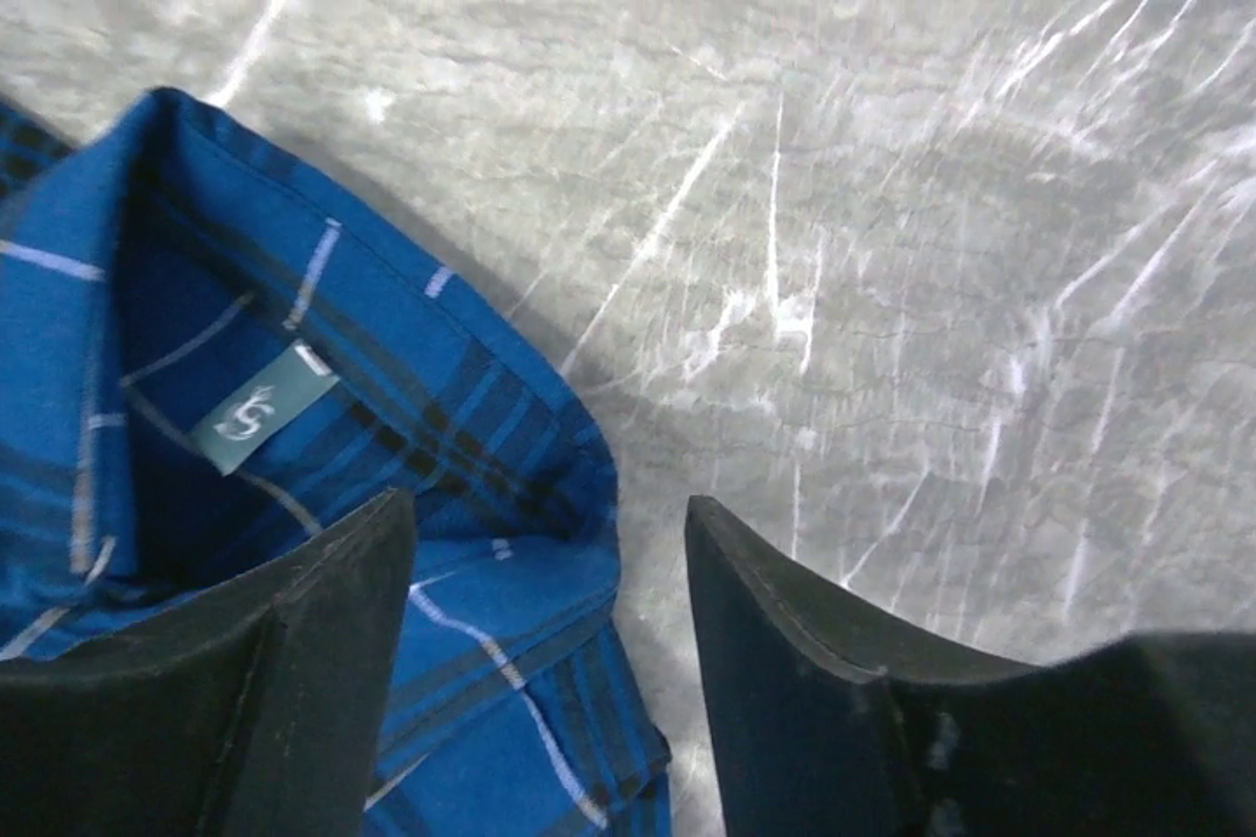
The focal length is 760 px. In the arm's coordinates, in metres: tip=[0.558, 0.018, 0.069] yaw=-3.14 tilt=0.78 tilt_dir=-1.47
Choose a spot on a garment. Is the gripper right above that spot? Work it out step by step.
Garment: pixel (70, 288)
Spot straight below the gripper: (568, 475)
Gap right in the image ≈ -0.105 m
Gap up in the image ≈ 0.044 m
Image right, in the arm's axes = (cos(yaw), sin(yaw)) = (cos(-3.14), sin(-3.14)) = (-1.000, -0.002)
Image up, in the arm's axes = (-sin(yaw), cos(yaw)) = (0.002, -1.000)
Move = gap right × image right + gap up × image up = -0.105 × (-1.000, -0.002) + 0.044 × (0.002, -1.000) = (0.105, -0.044) m
Goal = tip + move = (0.558, 0.018) + (0.105, -0.044) = (0.663, -0.026) m
Distance to move = √(0.105² + (-0.044)²) = 0.114 m
Lined up (within 0.02 m)? 0.114 ≥ 0.02, so no
